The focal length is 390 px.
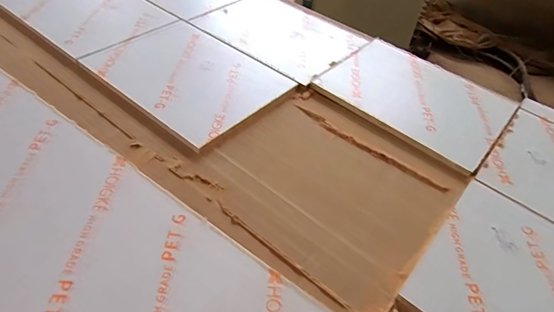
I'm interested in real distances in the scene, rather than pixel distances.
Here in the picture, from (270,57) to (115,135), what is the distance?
481 millimetres

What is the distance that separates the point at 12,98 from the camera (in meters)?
0.900

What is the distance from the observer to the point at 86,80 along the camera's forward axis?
1.033m

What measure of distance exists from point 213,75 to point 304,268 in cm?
59.2

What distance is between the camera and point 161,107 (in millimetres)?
935

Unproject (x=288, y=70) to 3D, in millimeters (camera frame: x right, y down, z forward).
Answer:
(33, -237, 1078)

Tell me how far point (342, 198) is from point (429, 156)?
241 mm

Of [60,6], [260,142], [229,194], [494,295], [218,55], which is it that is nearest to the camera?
[494,295]

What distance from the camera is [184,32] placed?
1.164 m

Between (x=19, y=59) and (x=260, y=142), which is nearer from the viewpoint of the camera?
(x=260, y=142)

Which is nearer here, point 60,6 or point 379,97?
point 379,97

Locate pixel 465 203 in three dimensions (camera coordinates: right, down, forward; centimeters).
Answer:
(37.9, 9.5, 77.8)

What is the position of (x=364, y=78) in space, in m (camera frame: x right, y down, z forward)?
(0.238, -0.210, 1.052)

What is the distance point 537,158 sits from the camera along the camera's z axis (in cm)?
88.2

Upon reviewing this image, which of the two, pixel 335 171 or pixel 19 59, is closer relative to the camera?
pixel 335 171

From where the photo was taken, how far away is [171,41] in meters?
1.127

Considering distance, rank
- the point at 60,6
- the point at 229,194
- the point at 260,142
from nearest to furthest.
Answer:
the point at 229,194 < the point at 260,142 < the point at 60,6

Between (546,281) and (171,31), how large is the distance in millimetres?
1091

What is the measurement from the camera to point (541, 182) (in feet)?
2.719

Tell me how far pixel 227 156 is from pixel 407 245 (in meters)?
0.407

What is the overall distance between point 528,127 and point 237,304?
2.698 feet

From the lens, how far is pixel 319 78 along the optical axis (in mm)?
1051

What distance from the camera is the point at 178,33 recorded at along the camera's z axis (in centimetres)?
115.4
